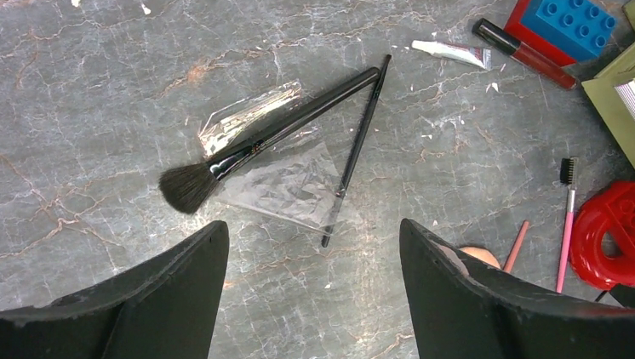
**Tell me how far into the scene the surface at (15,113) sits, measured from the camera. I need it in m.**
~0.264 m

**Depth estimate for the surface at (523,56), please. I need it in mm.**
~305 mm

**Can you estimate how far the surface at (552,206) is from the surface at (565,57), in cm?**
~13.0 cm

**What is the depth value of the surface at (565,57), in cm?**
~30.2 cm

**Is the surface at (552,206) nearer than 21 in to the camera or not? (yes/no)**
yes

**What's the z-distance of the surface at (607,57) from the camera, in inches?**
~12.9 in

